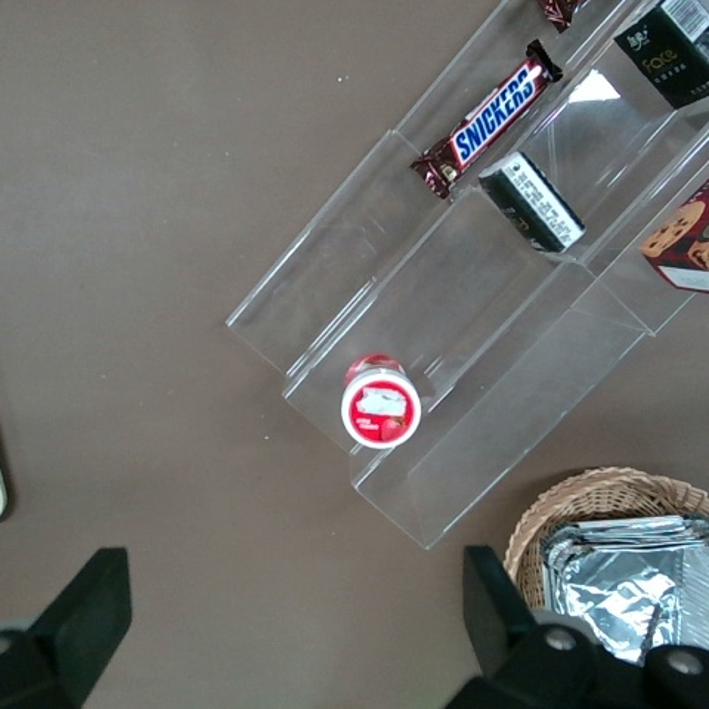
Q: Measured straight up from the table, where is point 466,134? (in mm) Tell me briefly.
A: It's 51 mm up.
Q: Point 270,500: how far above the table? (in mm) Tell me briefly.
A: It's 0 mm up.
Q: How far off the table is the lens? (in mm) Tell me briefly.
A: It's 551 mm up.
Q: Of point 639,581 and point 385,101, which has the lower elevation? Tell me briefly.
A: Point 385,101 is lower.
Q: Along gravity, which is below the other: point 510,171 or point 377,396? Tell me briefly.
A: Point 510,171 is lower.
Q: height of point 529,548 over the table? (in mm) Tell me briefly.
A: Its height is 59 mm.
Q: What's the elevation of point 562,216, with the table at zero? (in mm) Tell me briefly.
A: It's 145 mm up.
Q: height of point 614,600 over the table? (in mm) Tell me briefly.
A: Its height is 58 mm.
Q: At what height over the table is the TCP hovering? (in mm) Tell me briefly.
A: The tips are 409 mm up.
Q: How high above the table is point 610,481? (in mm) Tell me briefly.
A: It's 58 mm up.
